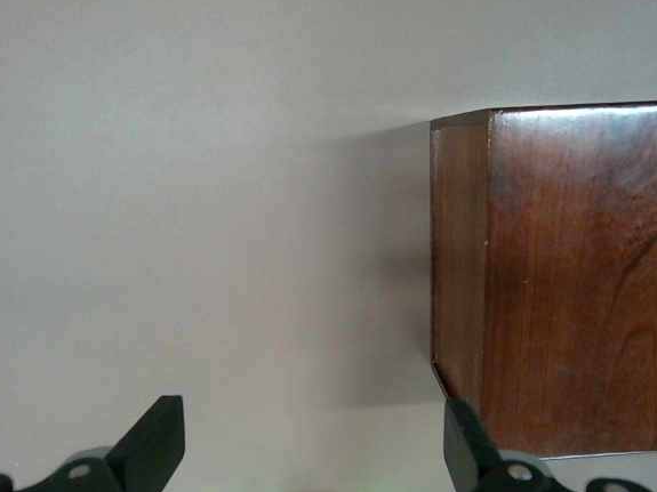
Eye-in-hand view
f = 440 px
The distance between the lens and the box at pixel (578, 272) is 0.393 meters.
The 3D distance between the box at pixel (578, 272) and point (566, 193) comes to 0.074 meters.
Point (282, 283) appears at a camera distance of 0.615 meters.
